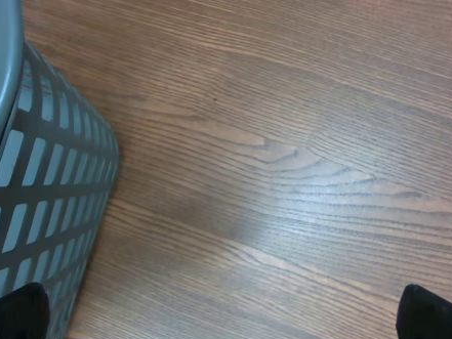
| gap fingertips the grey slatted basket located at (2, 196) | 13cm |
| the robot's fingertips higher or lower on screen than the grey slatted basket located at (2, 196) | lower |
